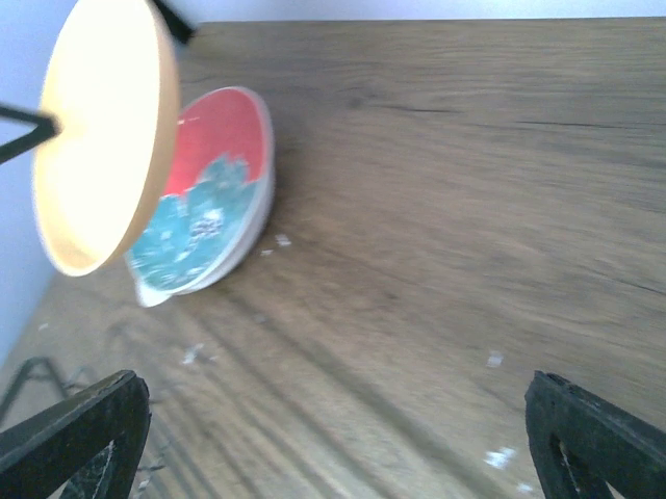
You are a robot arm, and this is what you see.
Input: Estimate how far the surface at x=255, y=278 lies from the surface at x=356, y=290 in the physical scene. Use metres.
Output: 0.107 metres
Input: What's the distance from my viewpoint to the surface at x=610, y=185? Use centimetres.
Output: 23.7 centimetres
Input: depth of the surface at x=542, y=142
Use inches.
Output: 10.6 inches
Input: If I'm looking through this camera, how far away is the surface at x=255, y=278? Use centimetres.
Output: 36.9 centimetres
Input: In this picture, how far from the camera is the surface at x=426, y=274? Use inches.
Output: 11.1 inches
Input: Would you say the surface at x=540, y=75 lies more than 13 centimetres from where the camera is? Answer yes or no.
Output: yes
